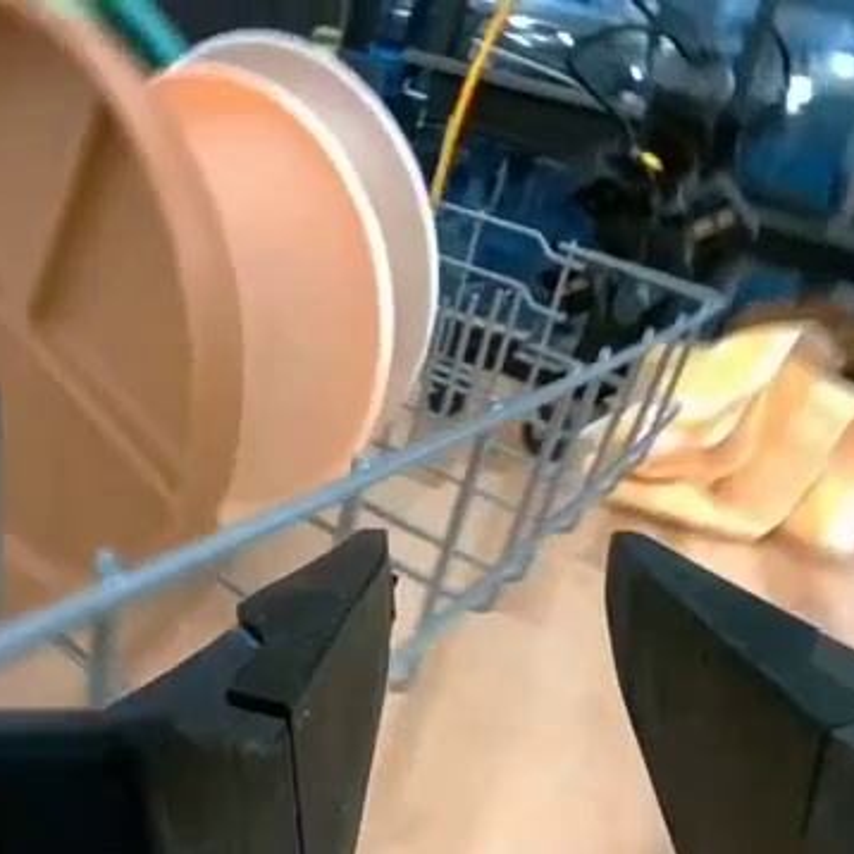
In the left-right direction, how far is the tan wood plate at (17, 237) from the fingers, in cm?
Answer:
13.0 cm left
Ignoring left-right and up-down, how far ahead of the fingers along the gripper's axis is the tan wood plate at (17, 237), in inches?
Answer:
5.6 in
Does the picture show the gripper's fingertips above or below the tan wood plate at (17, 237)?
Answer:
below
